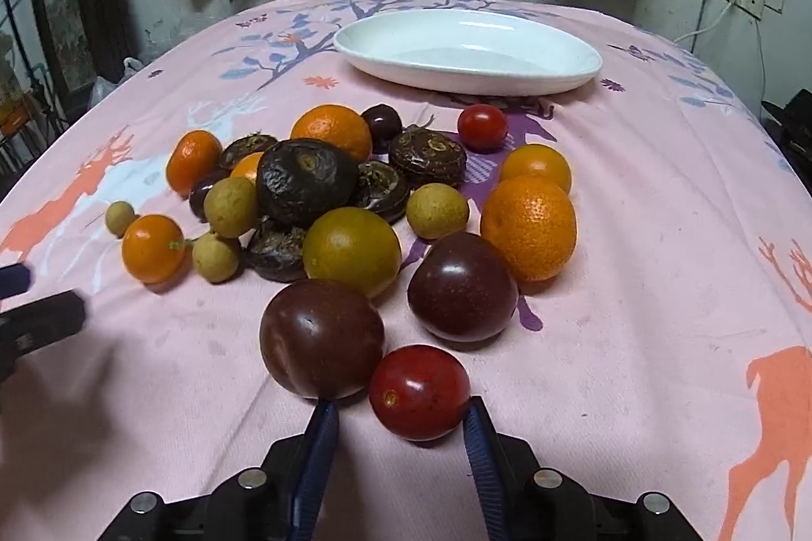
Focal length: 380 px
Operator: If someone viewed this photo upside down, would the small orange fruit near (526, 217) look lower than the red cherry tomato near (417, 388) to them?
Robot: Yes
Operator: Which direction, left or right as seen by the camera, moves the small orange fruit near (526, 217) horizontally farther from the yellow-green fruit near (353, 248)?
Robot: Right
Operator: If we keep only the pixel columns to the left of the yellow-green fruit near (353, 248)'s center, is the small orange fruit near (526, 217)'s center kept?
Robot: No
